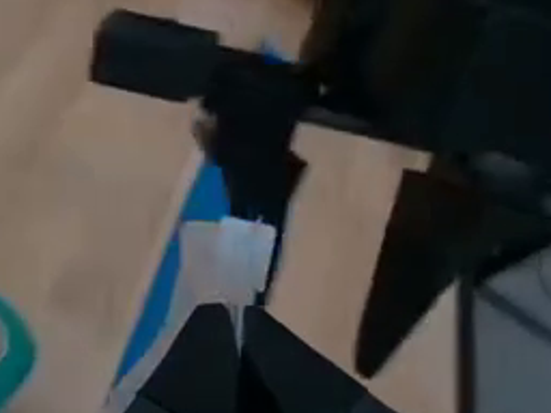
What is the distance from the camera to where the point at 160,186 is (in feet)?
1.50

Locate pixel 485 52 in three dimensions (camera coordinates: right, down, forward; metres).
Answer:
(0.047, -0.035, 0.168)

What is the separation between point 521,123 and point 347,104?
46 mm

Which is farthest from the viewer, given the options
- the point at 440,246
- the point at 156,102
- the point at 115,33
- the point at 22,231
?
the point at 156,102

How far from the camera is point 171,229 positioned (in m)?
0.44

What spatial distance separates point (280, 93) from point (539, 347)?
225.3cm

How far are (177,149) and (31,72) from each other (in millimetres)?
113

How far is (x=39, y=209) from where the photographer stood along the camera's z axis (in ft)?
1.27

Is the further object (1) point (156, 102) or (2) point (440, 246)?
(1) point (156, 102)

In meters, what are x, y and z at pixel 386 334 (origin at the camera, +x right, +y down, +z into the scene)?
(0.035, 0.042, 0.238)

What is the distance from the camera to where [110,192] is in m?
0.43

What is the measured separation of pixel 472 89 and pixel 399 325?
9.1 cm

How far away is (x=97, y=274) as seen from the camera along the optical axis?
1.275ft

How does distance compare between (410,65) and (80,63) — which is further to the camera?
(80,63)

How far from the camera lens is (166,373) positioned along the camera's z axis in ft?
0.26

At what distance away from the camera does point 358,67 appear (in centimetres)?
19.8

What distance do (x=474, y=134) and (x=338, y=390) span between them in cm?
11.3

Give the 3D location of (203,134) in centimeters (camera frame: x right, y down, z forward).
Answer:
(-2.1, -2.1, 19.9)

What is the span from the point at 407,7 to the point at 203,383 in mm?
136

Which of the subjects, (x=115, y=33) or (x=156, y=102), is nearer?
(x=115, y=33)

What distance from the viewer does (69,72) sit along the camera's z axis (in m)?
0.46

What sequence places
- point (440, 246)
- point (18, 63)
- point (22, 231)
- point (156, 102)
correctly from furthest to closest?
point (156, 102) > point (18, 63) > point (22, 231) > point (440, 246)

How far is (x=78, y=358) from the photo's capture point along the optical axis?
0.35 metres
